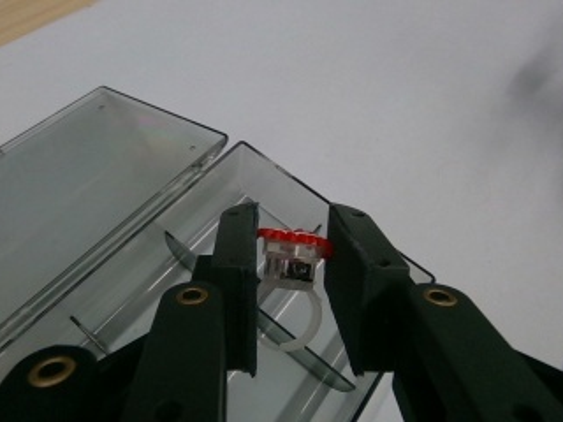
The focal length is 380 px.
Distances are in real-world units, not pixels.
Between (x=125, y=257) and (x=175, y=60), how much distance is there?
183mm

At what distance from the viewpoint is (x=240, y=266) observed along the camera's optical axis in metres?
0.073

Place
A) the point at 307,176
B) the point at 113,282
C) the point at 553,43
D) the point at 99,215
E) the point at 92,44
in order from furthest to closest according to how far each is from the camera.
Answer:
the point at 553,43, the point at 92,44, the point at 307,176, the point at 99,215, the point at 113,282

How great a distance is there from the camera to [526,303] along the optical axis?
241mm

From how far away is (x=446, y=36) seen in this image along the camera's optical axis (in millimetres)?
377

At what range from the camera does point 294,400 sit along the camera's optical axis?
0.618ft

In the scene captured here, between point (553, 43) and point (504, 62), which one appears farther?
point (553, 43)

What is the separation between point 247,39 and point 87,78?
13.6 cm

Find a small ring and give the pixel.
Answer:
[287, 262]

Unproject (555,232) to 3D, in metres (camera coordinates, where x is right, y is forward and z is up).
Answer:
(0.188, 0.273, -0.015)

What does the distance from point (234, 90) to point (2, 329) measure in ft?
0.718

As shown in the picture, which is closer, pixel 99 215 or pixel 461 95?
pixel 99 215

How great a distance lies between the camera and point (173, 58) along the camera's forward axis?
0.302 metres

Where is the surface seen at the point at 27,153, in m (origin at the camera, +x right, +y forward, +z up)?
(-0.163, 0.234, 0.037)

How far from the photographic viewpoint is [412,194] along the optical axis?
270mm

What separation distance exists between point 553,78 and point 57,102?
1.402 ft

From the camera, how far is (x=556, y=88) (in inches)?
14.18

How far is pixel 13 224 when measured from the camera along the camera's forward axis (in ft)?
0.686
